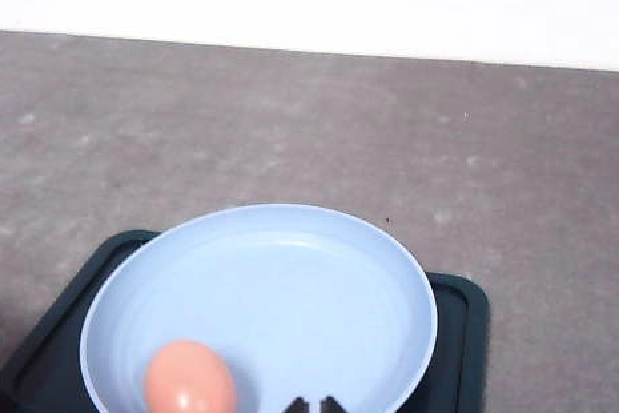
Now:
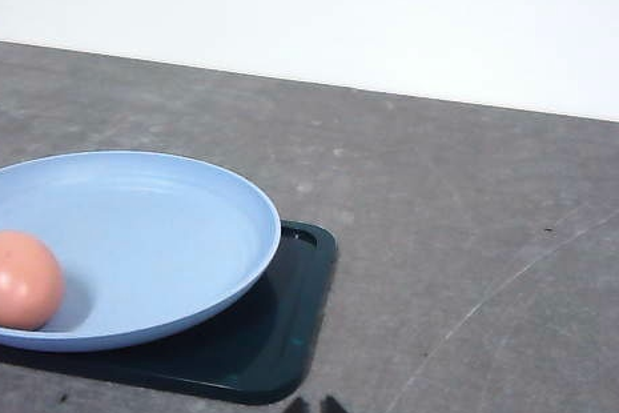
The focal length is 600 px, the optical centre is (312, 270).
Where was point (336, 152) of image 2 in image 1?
[470, 161]
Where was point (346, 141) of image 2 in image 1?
[480, 144]
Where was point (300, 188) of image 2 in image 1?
[437, 218]
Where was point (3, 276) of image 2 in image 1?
[184, 397]
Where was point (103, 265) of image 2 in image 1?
[259, 345]
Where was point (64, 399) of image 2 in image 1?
out of view
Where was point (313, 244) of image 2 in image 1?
[463, 303]
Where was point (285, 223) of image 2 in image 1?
[431, 278]
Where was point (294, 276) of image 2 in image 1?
[449, 347]
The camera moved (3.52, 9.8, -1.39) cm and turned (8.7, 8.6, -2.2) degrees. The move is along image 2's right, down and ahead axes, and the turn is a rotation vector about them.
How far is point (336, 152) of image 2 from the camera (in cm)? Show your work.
In image 1: (470, 161)
Lens distortion: small
Without the rotation = (470, 161) rotated by (-8.7, -8.6, 2.2) degrees = (377, 259)
Disparity in y = 259 − 152 = 107 px
Pixels from centre = 259 − 270 = -11 px
Depth = (focal length × move down − pixels from centre × move ahead) / disparity = (600 × 9.8 − (-11) × (-1.39)) / 107 = (5880 − 15.29) / 107 = 5864.71 / 107 = 54.8 cm
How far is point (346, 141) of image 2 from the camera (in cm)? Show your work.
In image 1: (480, 144)
Lens distortion: small
Without the rotation = (480, 144) rotated by (-8.7, -8.6, 2.2) degrees = (387, 244)
Disparity in y = 244 − 141 = 103 px
Pixels from centre = 244 − 270 = -26 px
Depth = (focal length × move down − pixels from centre × move ahead) / disparity = (600 × 9.8 − (-26) × (-1.39)) / 103 = (5880 − 36.14) / 103 = 5843.86 / 103 = 56.7 cm
